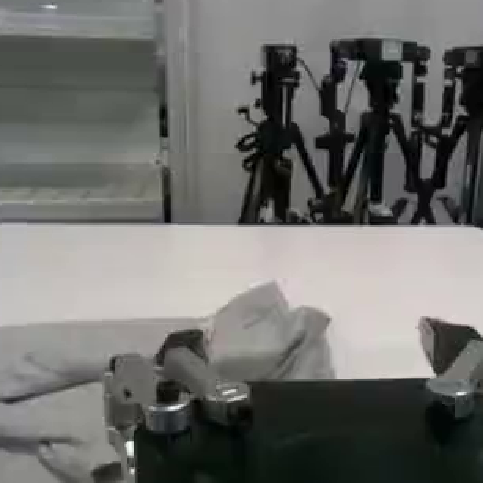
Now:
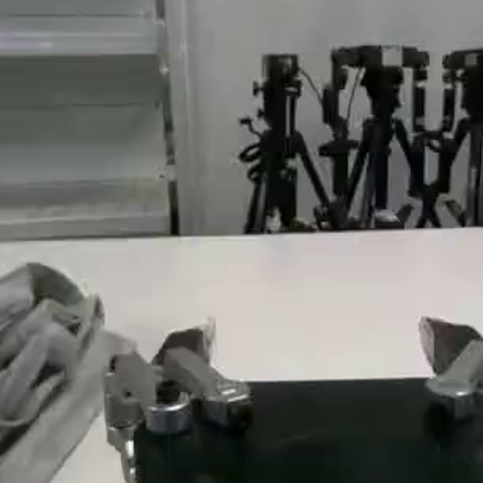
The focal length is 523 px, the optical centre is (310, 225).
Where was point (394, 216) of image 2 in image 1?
[388, 210]
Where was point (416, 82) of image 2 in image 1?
[415, 77]
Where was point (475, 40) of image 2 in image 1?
[477, 36]
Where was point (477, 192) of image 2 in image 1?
[472, 189]
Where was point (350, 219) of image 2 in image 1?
[344, 212]
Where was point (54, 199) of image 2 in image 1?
[48, 180]
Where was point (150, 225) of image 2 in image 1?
[144, 211]
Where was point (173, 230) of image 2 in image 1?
[167, 216]
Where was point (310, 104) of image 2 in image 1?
[308, 96]
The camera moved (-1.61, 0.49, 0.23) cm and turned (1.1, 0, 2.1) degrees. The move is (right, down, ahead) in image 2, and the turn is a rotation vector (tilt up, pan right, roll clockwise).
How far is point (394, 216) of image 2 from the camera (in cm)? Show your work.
Same point in image 1: (388, 210)
Lens distortion: small
With the camera's turn undone = (388, 210) rotated by (-1.1, 0, -2.1) degrees = (388, 217)
Disparity in x = 388 - 394 = -6 px, too small to triangulate
Estimated depth ≈ 136.3 cm
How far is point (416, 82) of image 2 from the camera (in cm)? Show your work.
Same point in image 1: (415, 77)
Lens distortion: small
With the camera's turn undone = (415, 77) rotated by (-1.1, 0, -2.1) degrees = (409, 84)
Disparity in x = 409 - 416 = -7 px, too small to triangulate
Estimated depth ≈ 138.4 cm
